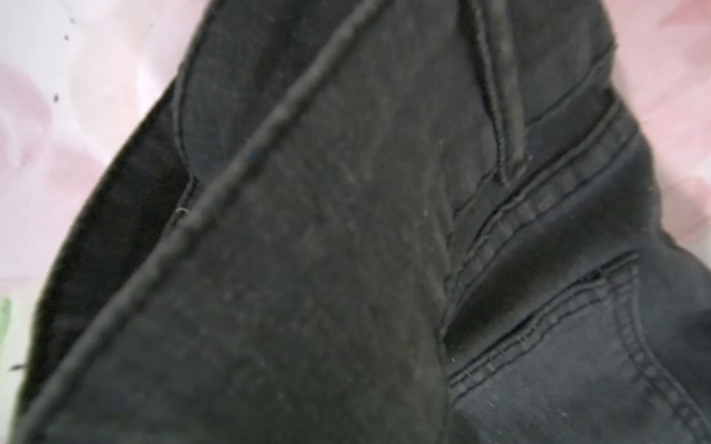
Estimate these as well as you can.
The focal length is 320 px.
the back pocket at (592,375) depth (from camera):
5.3 in
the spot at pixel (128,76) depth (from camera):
4.5 in
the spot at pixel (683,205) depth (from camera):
5.2 in
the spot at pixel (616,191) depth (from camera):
4.7 in
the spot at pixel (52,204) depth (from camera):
5.0 in
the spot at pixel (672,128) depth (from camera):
4.9 in
